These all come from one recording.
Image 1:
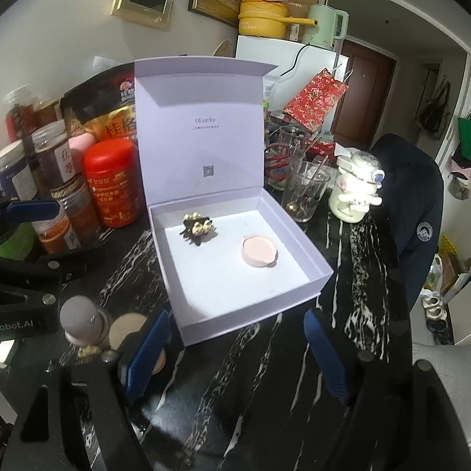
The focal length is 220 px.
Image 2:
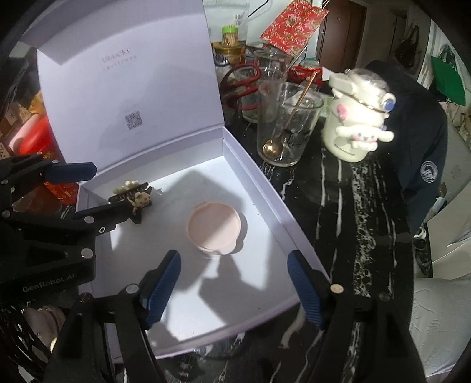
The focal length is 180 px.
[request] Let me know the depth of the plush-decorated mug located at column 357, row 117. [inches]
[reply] 7.7 inches
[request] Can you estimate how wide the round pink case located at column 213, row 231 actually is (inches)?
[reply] 2.3 inches
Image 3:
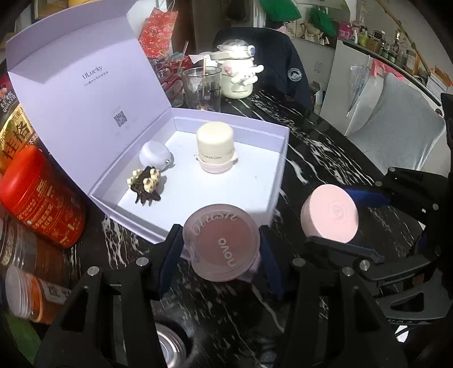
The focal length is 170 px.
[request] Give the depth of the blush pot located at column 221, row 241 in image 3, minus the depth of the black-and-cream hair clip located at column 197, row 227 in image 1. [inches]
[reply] -9.4 inches
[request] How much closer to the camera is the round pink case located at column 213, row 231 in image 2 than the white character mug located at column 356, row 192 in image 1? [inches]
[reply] 8.7 inches
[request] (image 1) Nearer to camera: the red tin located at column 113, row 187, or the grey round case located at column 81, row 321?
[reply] The grey round case
